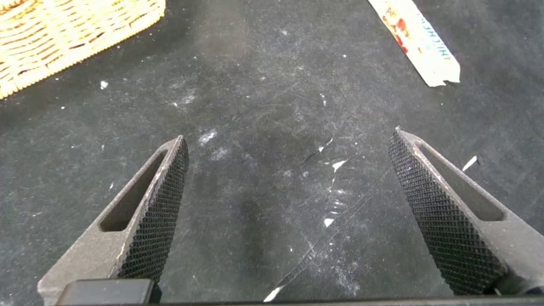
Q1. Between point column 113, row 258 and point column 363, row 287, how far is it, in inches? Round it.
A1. 7 inches

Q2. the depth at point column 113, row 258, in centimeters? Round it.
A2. 7 centimeters

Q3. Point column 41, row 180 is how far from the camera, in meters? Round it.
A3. 0.18 meters

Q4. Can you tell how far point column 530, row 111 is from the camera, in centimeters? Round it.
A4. 28 centimeters

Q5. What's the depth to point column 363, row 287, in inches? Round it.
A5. 8 inches

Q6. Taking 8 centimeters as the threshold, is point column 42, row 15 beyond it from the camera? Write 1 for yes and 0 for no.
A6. 1

